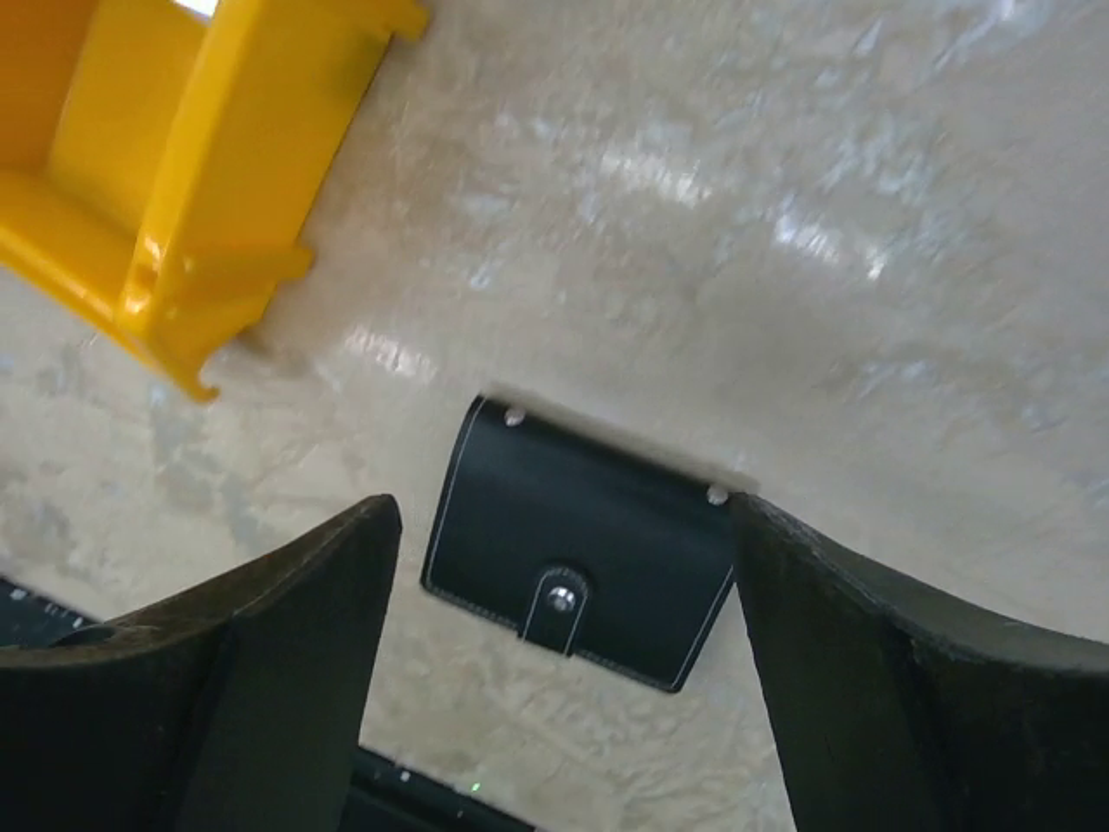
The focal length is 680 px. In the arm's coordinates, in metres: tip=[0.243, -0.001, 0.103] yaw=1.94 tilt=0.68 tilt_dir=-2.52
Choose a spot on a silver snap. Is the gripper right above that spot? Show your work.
Silver snap: at (560, 598)
Going straight down, the gripper lands at: (616, 420)
Gap right in the picture ~ -0.015 m
Gap up in the picture ~ -0.058 m
Picture right, in the arm's axes = (cos(yaw), sin(yaw)) = (cos(1.94), sin(1.94)) = (-0.361, 0.933)
Picture up, in the arm's axes = (-sin(yaw), cos(yaw)) = (-0.933, -0.361)
Move = gap right * picture right + gap up * picture up = -0.015 * (-0.361, 0.933) + (-0.058) * (-0.933, -0.361) = (0.060, 0.007) m
New position = tip + move = (0.243, -0.001) + (0.060, 0.007) = (0.303, 0.006) m
Length of the move = sqrt(0.060**2 + 0.007**2) = 0.060 m
Lined up (within 0.02 m)? 0.060 >= 0.02, so no
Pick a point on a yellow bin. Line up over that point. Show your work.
Yellow bin: at (170, 137)
Going straight down, the gripper lands at: (616, 420)
Gap right in the picture ~ -0.098 m
Gap up in the picture ~ 0.082 m
Picture right, in the arm's axes = (cos(yaw), sin(yaw)) = (cos(1.94), sin(1.94)) = (-0.361, 0.933)
Picture up, in the arm's axes = (-sin(yaw), cos(yaw)) = (-0.933, -0.361)
Move = gap right * picture right + gap up * picture up = -0.098 * (-0.361, 0.933) + 0.082 * (-0.933, -0.361) = (-0.041, -0.121) m
New position = tip + move = (0.243, -0.001) + (-0.041, -0.121) = (0.202, -0.122) m
Length of the move = sqrt((-0.041)**2 + (-0.121)**2) = 0.128 m
Lined up to begin with (within 0.02 m)? 0.128 >= 0.02, so no
